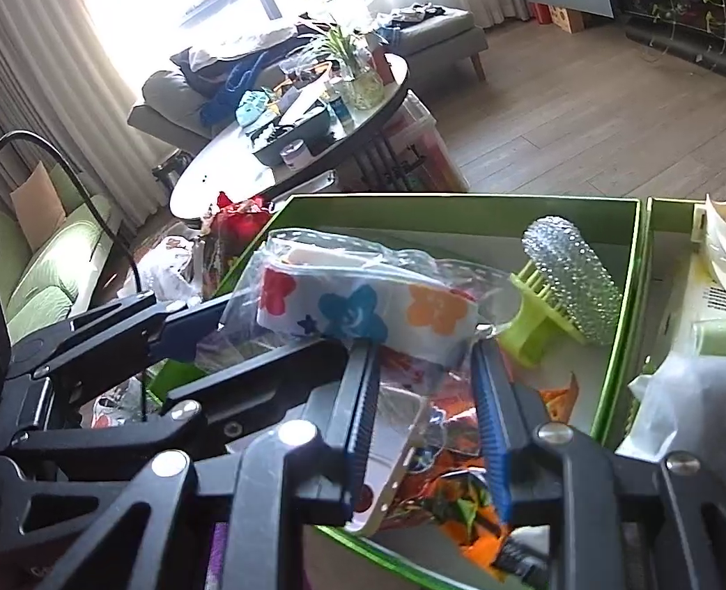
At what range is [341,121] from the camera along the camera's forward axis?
2.769 ft

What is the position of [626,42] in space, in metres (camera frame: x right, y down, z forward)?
(1.086, -1.055, 1.317)

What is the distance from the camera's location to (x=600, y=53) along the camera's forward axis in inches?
52.86

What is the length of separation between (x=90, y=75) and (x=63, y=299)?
1.207 meters

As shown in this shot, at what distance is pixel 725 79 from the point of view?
2.965 feet

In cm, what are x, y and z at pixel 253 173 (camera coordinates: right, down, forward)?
(-24.7, -26.1, 90.3)

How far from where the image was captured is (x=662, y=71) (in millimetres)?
1088

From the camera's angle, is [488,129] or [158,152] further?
[158,152]

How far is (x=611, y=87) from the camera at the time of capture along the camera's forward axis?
116.8 cm

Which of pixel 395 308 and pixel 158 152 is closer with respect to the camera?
pixel 395 308

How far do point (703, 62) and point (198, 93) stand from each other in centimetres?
183.1

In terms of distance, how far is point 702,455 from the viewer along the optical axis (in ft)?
0.249

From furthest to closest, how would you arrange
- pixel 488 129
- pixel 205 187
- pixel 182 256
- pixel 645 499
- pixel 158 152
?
pixel 158 152 > pixel 488 129 > pixel 205 187 > pixel 182 256 > pixel 645 499

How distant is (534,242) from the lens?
19.0cm

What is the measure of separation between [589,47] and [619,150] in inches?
32.13

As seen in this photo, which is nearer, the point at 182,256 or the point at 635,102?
the point at 182,256

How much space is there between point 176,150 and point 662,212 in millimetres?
2377

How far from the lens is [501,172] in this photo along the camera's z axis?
1152 mm

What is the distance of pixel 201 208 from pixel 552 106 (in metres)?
1.155

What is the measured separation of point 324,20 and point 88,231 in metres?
1.546

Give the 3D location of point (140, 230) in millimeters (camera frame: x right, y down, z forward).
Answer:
(-1363, -344, 2332)

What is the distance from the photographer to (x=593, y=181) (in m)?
0.966

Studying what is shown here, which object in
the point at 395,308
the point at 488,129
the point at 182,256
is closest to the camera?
the point at 395,308
